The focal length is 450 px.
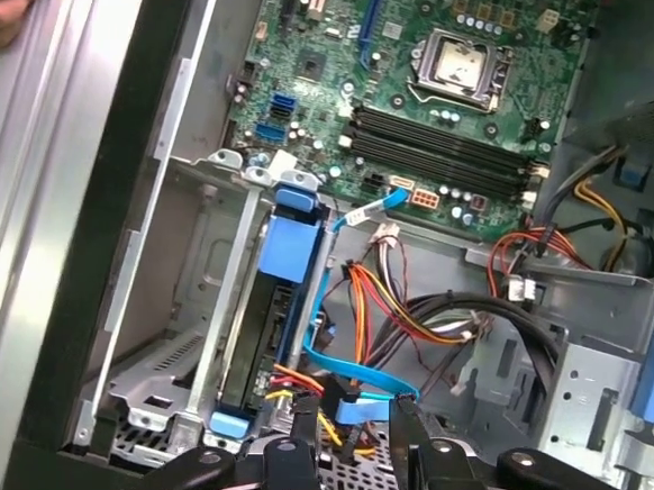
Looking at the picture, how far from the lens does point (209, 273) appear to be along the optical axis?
0.358 meters

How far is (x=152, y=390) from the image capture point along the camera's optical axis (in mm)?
222

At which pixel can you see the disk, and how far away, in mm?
(261, 344), 207 mm

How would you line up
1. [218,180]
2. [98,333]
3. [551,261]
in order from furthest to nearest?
1. [551,261]
2. [218,180]
3. [98,333]

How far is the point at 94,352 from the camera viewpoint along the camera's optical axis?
0.623 feet

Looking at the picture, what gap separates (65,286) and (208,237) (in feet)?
0.576

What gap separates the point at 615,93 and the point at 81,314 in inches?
13.66

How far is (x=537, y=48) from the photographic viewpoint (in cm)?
34.5

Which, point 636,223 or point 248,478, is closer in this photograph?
point 248,478

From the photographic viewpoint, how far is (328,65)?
1.124ft

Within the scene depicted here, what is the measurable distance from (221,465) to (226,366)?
0.365 ft

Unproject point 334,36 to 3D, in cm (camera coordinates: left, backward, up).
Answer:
(-0.6, -34.1, 16.1)

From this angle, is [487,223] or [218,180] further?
[487,223]

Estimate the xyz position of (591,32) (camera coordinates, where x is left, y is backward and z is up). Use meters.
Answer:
(-0.209, -0.346, 0.168)

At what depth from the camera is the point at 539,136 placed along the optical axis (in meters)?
0.345

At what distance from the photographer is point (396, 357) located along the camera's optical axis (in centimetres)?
36.1

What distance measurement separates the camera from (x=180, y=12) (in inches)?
7.24

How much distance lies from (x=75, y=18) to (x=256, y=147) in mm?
187

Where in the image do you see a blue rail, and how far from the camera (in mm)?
[287,250], 202 mm
